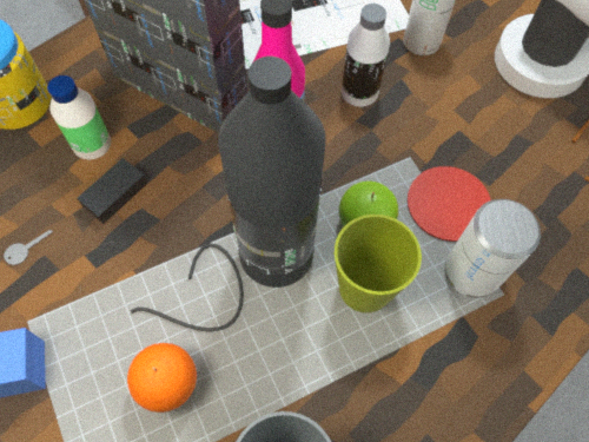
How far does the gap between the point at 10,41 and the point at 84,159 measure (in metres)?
0.16

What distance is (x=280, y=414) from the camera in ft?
1.62

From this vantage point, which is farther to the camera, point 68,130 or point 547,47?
point 547,47

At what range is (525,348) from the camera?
628mm

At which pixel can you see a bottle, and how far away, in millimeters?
(78, 118), 662 millimeters

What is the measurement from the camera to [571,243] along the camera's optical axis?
0.69m

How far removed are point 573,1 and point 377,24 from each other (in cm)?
22.8

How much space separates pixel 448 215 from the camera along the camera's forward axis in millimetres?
697

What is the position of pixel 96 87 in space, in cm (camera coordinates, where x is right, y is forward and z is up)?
(-27.0, 78.3, 18.1)

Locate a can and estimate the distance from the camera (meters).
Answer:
(491, 248), 0.549 meters

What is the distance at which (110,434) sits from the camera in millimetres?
582

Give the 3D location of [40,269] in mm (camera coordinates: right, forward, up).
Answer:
(-294, 663, -56)

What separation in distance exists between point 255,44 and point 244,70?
0.461 feet

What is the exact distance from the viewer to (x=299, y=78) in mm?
611

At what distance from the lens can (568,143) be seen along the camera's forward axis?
0.75 m

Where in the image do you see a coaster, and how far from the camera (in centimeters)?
[445,202], 70.5 centimeters

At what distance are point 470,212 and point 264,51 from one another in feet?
1.04

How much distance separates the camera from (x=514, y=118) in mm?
769

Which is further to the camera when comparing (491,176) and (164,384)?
(491,176)
